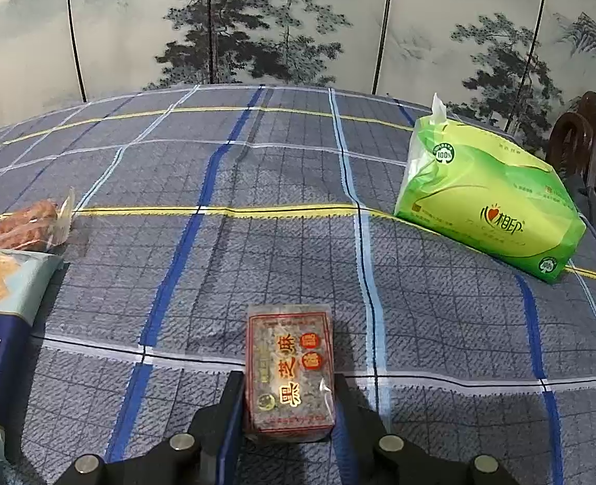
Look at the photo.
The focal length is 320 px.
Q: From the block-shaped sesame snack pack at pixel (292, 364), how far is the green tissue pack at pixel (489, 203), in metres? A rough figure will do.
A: 0.15 metres
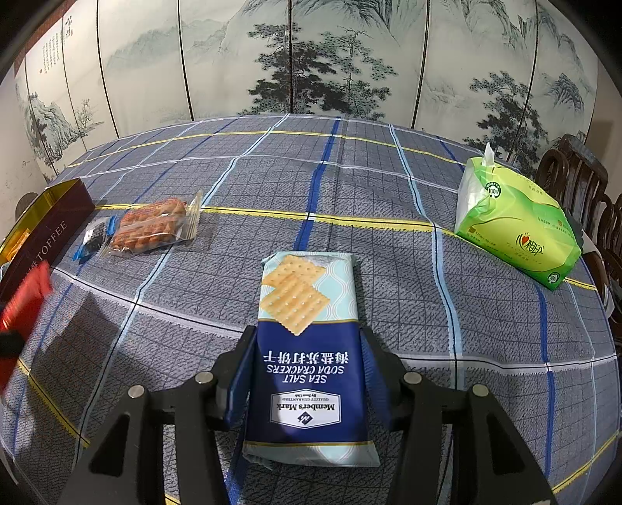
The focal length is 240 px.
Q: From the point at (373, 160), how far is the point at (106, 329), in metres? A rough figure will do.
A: 0.32 metres
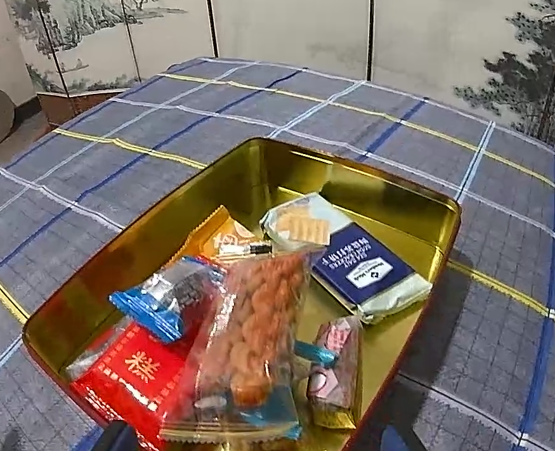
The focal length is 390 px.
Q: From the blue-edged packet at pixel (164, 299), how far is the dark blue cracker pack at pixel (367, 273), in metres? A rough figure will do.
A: 0.13 metres
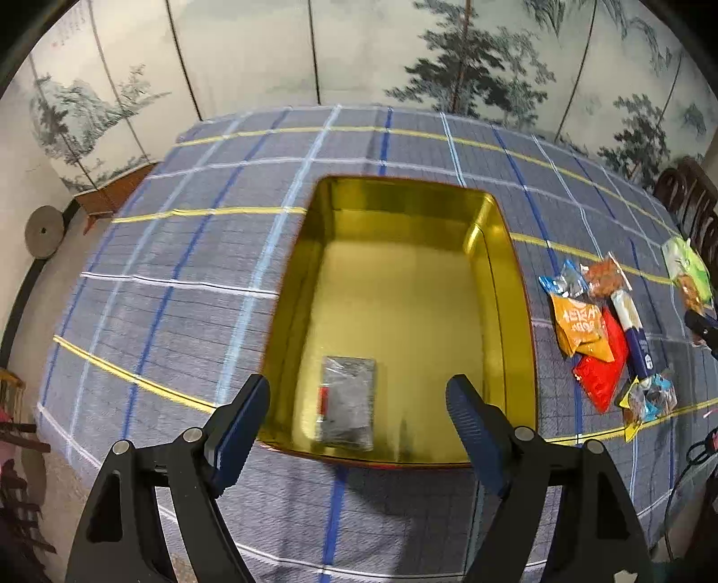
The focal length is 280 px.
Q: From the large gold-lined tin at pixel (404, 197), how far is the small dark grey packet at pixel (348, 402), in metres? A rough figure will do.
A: 0.20 metres
